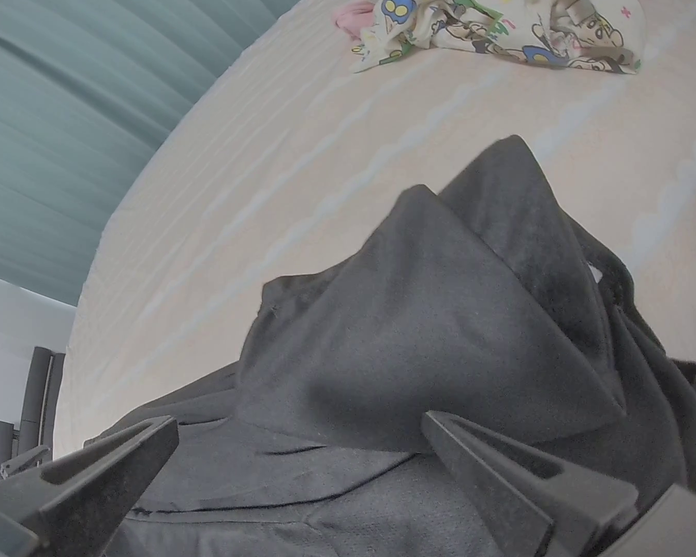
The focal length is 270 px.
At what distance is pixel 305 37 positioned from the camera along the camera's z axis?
442mm

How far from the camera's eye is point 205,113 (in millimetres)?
624

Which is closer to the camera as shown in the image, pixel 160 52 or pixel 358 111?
pixel 358 111

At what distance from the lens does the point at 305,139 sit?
263mm

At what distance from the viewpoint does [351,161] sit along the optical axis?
0.699 ft

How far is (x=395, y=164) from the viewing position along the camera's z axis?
0.621ft

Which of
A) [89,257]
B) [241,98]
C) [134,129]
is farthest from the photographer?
[89,257]

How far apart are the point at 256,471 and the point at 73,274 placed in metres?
2.355

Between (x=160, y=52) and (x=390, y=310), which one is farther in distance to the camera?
(x=160, y=52)

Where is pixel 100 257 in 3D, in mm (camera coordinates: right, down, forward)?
(-980, -93, 785)

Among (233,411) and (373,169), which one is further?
(373,169)

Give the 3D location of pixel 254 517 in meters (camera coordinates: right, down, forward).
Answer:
(-0.050, 0.149, 0.124)

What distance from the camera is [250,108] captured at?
1.345 feet

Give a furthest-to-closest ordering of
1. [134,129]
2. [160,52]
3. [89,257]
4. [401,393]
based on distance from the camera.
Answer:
[89,257] → [134,129] → [160,52] → [401,393]

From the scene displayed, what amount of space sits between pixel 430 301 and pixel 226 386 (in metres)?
0.158

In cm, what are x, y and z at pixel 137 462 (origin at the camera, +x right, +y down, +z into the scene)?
(-5.7, 5.3, 5.1)

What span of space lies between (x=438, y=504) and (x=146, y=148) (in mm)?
1693

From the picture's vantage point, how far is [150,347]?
0.275 m

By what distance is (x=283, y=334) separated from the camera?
156mm

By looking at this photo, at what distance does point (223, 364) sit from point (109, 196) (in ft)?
5.655

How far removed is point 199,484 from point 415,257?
8.91 inches

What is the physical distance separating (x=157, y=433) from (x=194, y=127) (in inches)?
32.89

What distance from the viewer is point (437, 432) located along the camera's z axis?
8.5 cm
